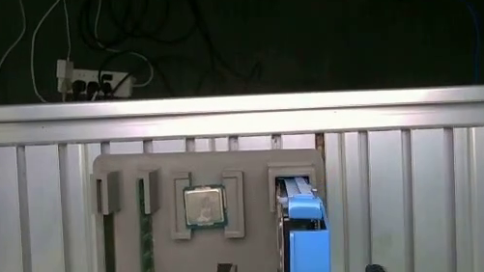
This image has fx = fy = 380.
### How wide must the gripper open to fit around the processor chip? Tell me briefly.
Around 3.6 centimeters, I'd say.

### How far does the memory stick lie from the point of view of this shot? Tell me briefly.
Roughly 32.9 centimeters from the viewpoint.

### Estimate, in the real 3D scene, the distance from the grey holder block at x=252, y=169 to the disk at x=308, y=250. Tell me briefly.
It comes to 15.8 centimeters.

